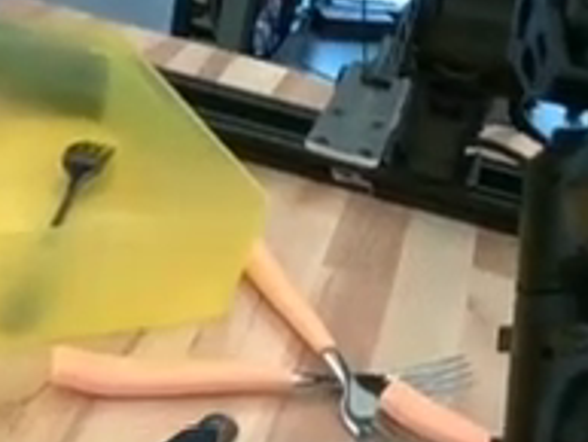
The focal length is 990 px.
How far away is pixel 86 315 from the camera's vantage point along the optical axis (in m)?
0.466

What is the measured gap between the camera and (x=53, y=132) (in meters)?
0.641

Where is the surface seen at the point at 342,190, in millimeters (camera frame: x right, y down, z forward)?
(33, -19, 661)

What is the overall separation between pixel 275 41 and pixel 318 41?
271 millimetres

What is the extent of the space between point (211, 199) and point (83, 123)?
0.541 ft

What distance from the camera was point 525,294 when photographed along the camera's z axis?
0.328m

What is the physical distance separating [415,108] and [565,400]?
369 mm

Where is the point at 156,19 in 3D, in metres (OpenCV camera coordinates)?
(-0.420, -0.616, 3.146)

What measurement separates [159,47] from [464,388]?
1.453 feet

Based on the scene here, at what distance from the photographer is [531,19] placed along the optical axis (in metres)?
0.353

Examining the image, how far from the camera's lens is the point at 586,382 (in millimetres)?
300

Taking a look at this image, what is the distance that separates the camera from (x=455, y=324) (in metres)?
0.545

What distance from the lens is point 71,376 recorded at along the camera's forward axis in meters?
0.435

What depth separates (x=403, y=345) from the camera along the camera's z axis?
0.517 metres

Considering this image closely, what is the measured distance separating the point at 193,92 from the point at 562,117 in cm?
42.9

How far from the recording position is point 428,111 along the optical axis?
0.645 m

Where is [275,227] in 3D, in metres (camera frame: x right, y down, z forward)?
(-0.010, 0.005, 0.602)

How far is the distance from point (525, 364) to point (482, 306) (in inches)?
9.70
